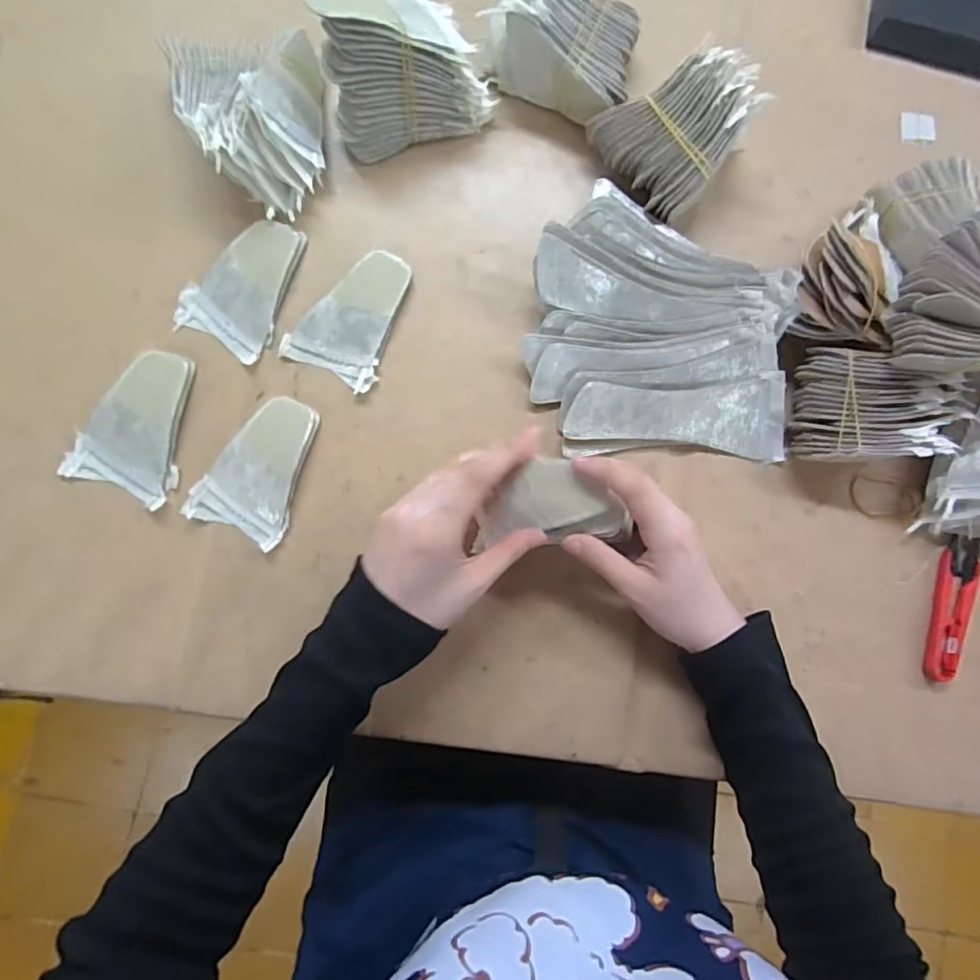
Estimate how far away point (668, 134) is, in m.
0.393
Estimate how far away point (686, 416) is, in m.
0.417
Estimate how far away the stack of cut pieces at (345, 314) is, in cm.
40.9
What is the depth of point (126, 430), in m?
0.381
